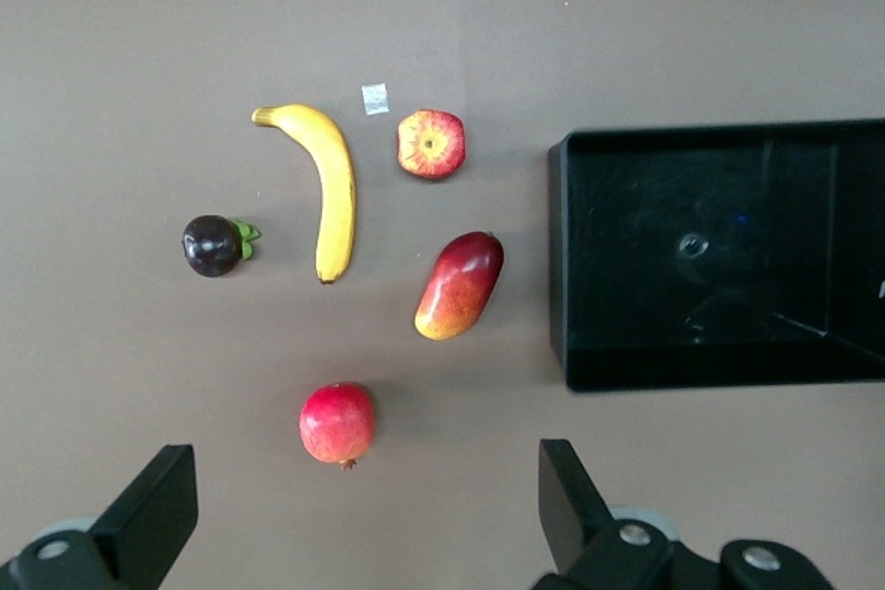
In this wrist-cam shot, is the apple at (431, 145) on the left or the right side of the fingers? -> Looks like right.
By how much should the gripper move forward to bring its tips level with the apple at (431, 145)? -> Close to 39.8 centimetres.
